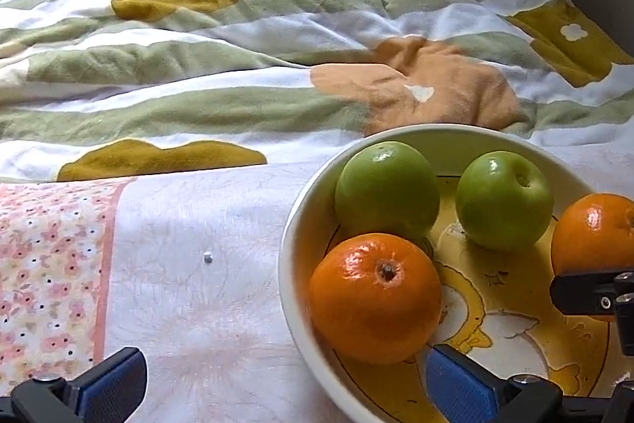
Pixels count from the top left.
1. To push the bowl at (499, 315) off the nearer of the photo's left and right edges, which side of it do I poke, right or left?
left
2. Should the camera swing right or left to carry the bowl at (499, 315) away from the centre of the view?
left
